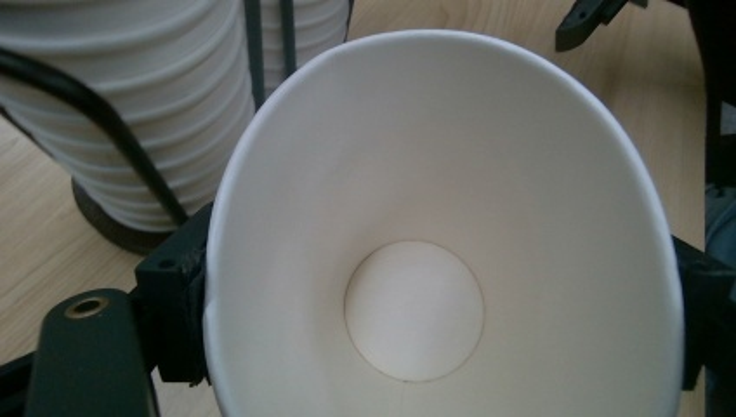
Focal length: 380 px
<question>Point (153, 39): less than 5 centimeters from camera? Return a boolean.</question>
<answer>false</answer>
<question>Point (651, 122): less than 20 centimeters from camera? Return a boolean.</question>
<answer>false</answer>
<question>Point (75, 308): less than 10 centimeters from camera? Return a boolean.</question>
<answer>true</answer>
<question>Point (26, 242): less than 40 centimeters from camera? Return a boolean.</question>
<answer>true</answer>
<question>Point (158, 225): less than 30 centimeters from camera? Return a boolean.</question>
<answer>true</answer>
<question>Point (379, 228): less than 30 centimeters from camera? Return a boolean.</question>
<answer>true</answer>
